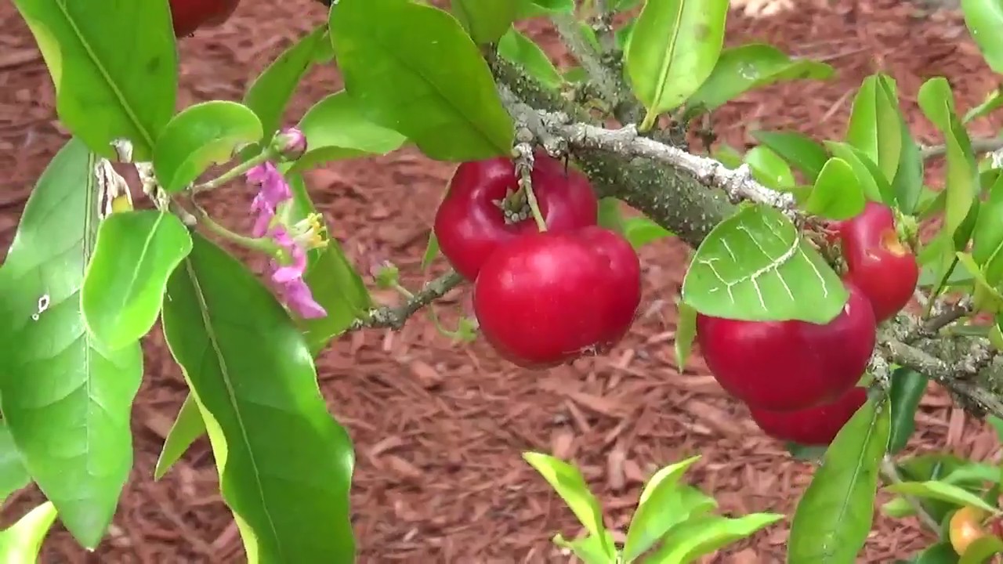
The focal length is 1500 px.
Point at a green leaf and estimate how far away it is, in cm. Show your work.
Position in the image: (262, 409)
Endpoints: (196, 236), (322, 559)
Apparent size = sqrt((322 - 196)^2 + (559 - 236)^2) = 347 px
Physical size: about 4.4 cm
Depth = focal length * physical size / apparent size = 1500 * 4.4 / 347 = 19.0 cm
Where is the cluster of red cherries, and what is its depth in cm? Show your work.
Position in the image: (816, 354)
Endpoints: (751, 414), (899, 242)
Apparent size = sqrt((899 - 751)^2 + (414 - 242)^2) = 227 px
Physical size: about 3.0 cm
Depth = focal length * physical size / apparent size = 1500 * 3.0 / 227 = 19.8 cm
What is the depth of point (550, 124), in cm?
19.8
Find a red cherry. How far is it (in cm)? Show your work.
Position in the image: (791, 356)
Endpoints: (708, 364), (873, 346)
Apparent size = sqrt((873 - 708)^2 + (364 - 346)^2) = 166 px
Physical size: about 2.1 cm
Depth = focal length * physical size / apparent size = 1500 * 2.1 / 166 = 19.0 cm
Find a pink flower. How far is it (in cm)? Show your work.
Position in the image: (288, 242)
Endpoints: (262, 164), (310, 318)
Apparent size = sqrt((310 - 262)^2 + (318 - 164)^2) = 161 px
Physical size: about 2.1 cm
Depth = focal length * physical size / apparent size = 1500 * 2.1 / 161 = 19.6 cm
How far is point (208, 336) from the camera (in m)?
0.19
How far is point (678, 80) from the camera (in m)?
0.20
